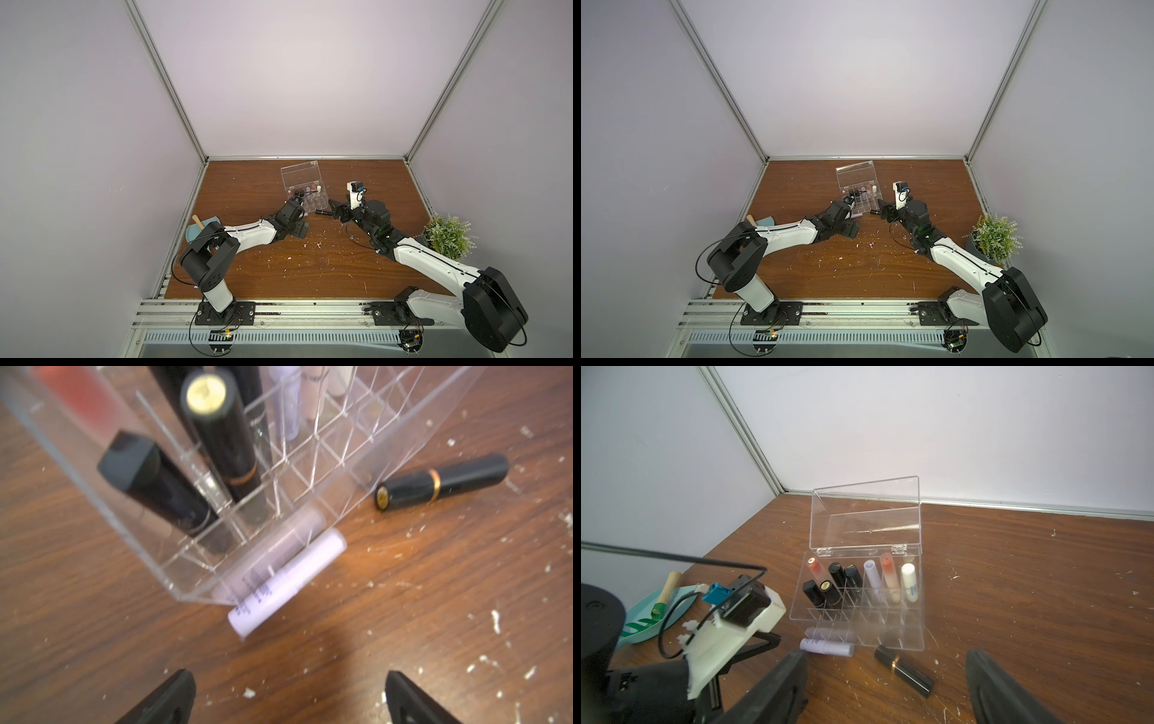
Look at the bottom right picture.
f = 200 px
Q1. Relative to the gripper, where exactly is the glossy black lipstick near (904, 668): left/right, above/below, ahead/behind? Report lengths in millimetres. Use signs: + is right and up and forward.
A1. (+34, -158, +101)

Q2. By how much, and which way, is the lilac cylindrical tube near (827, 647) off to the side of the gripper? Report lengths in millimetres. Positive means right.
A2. -73

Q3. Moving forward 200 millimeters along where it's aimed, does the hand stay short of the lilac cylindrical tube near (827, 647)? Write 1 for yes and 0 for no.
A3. 0

